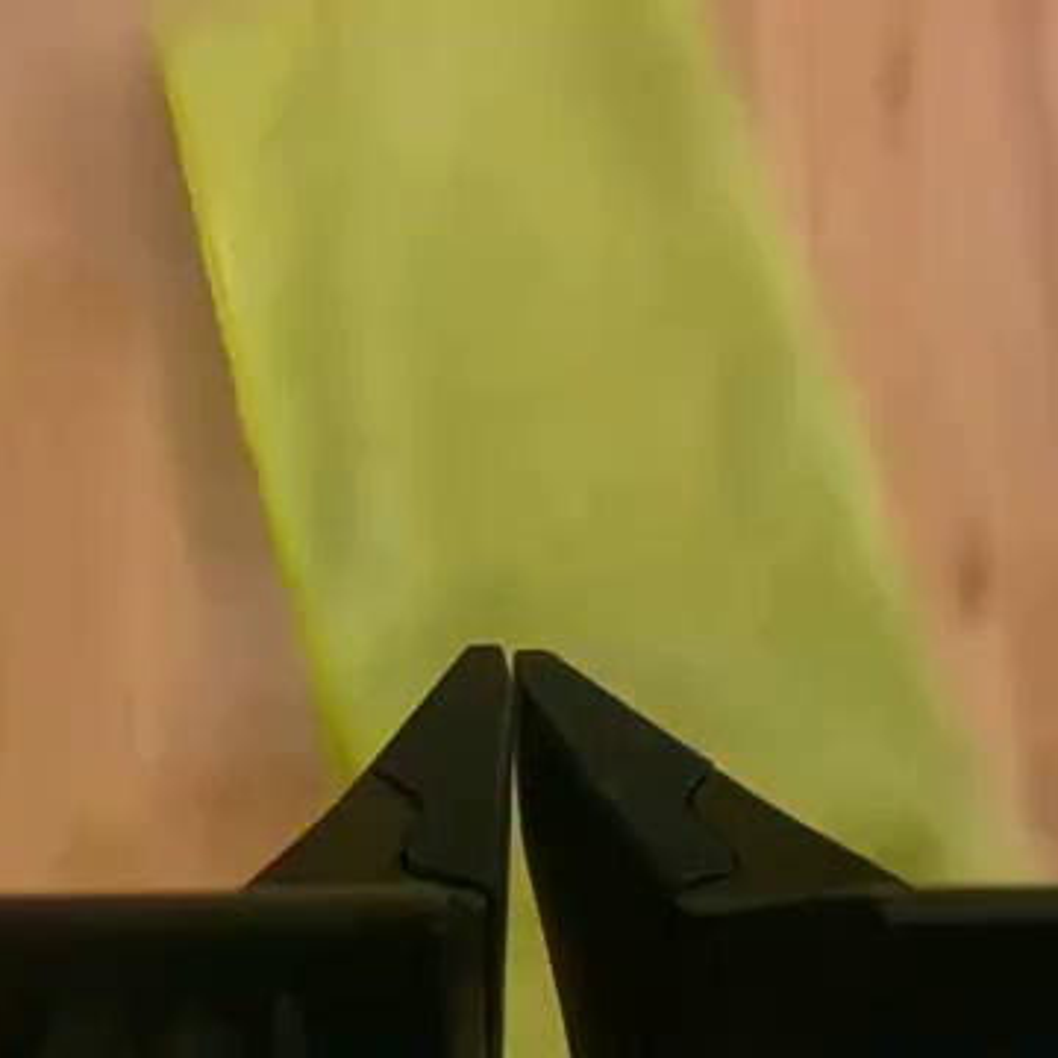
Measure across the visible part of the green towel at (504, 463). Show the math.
Physical span ≈ 15.3 cm
Opposite edges: (270, 525), (833, 376)
Span in pixels = sqrt((833 - 270)^2 + (525 - 376)^2) = 582 px
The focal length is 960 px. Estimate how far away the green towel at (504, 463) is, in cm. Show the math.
Depth = focal length * physical span / span in pixels = 960 * 15.3 / 582 = 25.2 cm
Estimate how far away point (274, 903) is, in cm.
3.6
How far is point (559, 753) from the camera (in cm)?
8.2
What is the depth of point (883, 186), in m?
0.264
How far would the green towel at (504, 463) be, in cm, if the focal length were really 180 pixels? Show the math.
Depth = focal length * physical span / span in pixels = 180 * 15.3 / 582 = 4.7 cm
